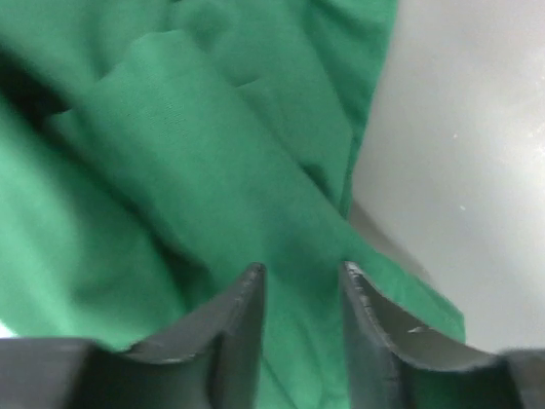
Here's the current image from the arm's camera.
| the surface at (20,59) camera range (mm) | 161 |
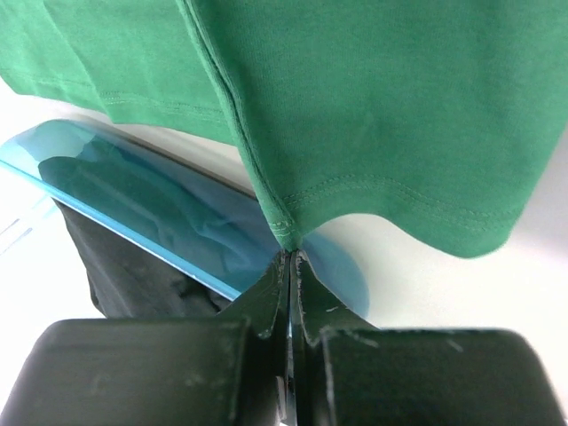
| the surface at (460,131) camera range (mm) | 129 |
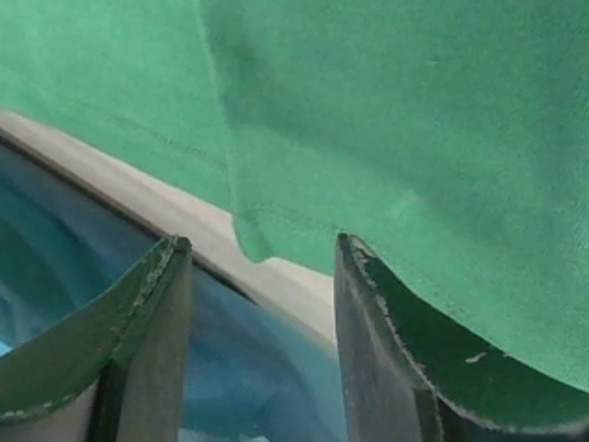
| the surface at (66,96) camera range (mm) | 228 |
